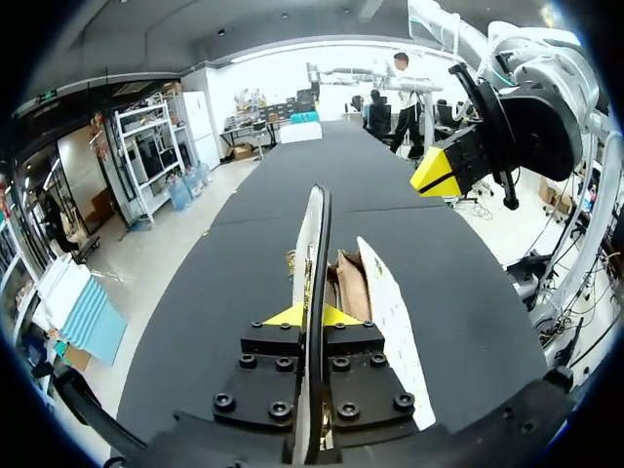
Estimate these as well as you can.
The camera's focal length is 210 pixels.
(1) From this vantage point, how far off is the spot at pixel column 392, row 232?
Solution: 0.426m
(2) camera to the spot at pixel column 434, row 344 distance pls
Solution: 0.213m
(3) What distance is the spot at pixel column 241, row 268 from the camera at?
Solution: 0.394m
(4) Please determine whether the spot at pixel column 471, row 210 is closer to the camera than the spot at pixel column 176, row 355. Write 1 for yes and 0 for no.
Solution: 0
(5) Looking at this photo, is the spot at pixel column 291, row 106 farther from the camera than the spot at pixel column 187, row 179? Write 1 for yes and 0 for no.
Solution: 1
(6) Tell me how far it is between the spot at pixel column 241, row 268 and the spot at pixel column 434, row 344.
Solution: 0.366m
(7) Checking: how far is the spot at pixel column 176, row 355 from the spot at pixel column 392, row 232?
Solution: 0.478m
